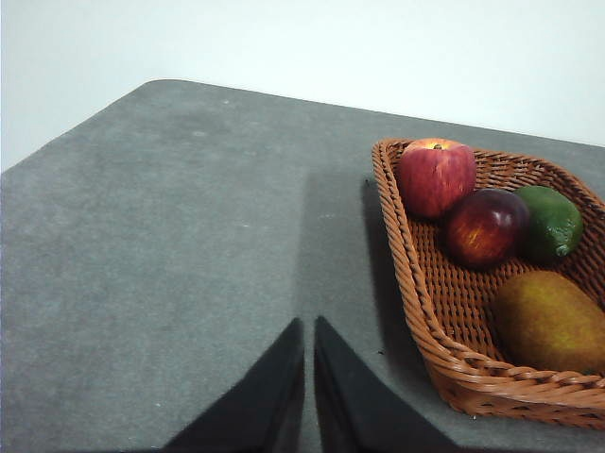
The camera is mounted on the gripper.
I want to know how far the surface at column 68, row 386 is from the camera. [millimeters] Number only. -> 221
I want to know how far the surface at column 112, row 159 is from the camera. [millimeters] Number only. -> 433
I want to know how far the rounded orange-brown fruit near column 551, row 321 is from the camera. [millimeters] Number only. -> 256
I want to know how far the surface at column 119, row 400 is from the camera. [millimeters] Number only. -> 218
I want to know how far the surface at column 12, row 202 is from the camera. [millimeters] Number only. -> 348
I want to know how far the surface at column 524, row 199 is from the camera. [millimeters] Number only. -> 359
